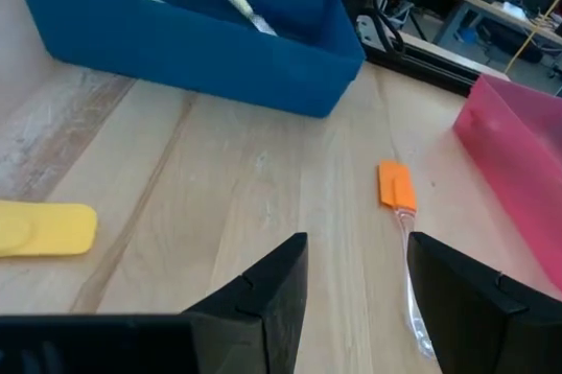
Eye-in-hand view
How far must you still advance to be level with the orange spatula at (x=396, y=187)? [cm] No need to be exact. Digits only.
17
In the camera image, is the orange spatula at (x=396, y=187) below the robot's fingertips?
nope
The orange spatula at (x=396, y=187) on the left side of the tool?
nope
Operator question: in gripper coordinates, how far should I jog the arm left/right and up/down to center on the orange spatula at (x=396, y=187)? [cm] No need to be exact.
right by 5 / down by 5
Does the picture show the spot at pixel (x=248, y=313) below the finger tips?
yep
